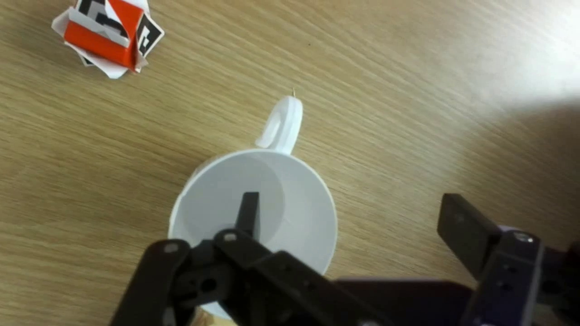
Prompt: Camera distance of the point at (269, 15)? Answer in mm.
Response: It's 211 mm away.

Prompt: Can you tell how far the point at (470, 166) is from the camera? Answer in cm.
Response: Close to 26 cm.

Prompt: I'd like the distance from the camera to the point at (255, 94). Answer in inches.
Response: It's roughly 8 in from the lens.

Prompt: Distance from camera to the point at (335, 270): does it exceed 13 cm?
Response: yes

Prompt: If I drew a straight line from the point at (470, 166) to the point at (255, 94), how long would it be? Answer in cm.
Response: They're about 18 cm apart.

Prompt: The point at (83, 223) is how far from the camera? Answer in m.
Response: About 0.19 m.

